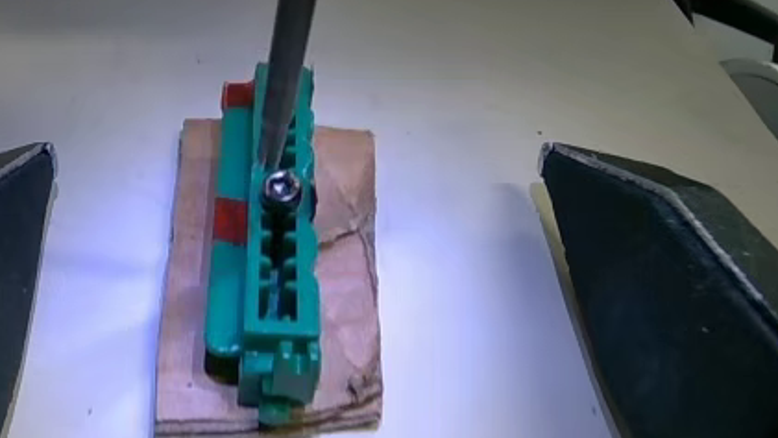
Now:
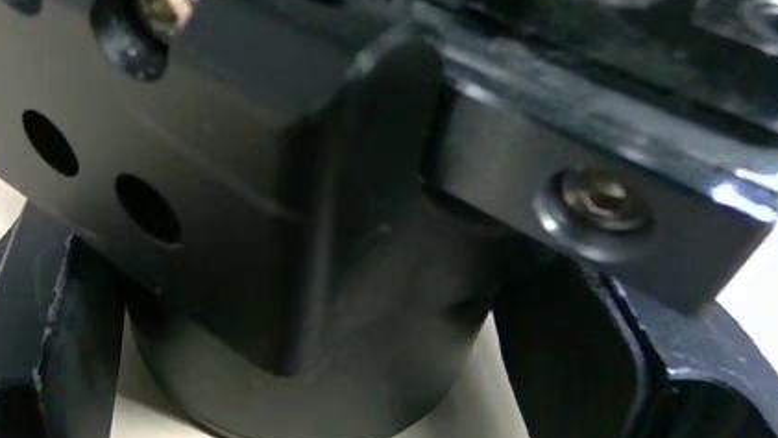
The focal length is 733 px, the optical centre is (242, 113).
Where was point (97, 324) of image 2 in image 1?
on the gripper
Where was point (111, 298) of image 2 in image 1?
on the gripper
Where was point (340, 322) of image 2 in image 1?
on the gripper
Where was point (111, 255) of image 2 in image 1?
on the gripper
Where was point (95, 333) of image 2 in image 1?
on the gripper
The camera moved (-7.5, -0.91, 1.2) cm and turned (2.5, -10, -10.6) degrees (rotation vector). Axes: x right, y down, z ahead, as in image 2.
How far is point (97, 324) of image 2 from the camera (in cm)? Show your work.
Same point in image 1: it moves with the camera, so can't triangulate
Estimated depth ≈ 7.1 cm
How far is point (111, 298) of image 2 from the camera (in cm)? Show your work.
Same point in image 1: it moves with the camera, so can't triangulate
Estimated depth ≈ 7.5 cm
